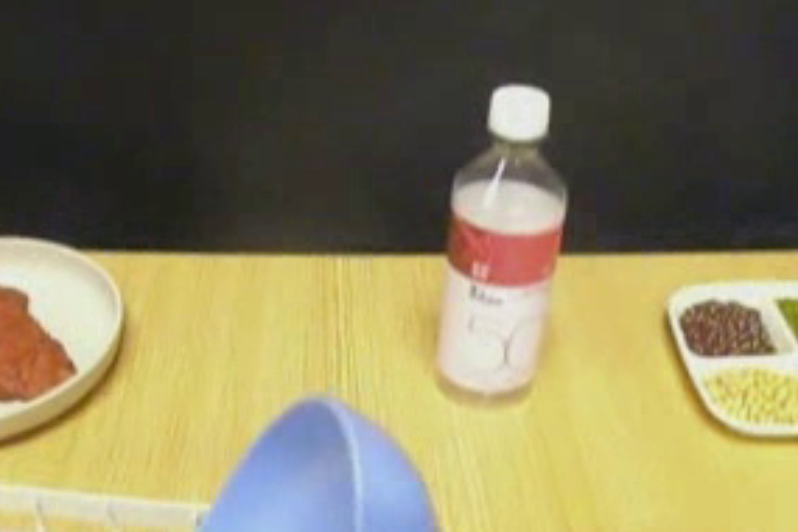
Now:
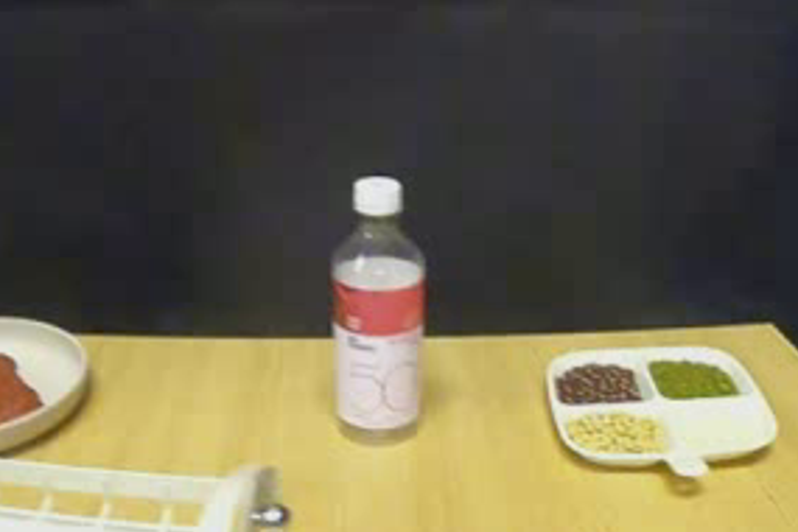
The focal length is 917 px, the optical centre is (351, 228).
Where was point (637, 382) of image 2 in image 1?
[767, 327]
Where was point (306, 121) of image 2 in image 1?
[378, 1]
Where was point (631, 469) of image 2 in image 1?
[782, 442]
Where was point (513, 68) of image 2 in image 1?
out of view
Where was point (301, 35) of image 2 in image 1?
out of view
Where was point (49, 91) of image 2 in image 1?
out of view
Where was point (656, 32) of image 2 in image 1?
out of view
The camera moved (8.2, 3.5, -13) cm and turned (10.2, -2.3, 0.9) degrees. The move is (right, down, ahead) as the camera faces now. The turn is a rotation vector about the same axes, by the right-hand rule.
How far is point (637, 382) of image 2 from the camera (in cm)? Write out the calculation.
In image 1: (767, 327)
Lens distortion: too large to triangulate
Estimated depth ~ 64.2 cm
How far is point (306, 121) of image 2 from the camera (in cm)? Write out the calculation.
In image 1: (378, 1)
Lens distortion: too large to triangulate
Estimated depth ~ 78.4 cm
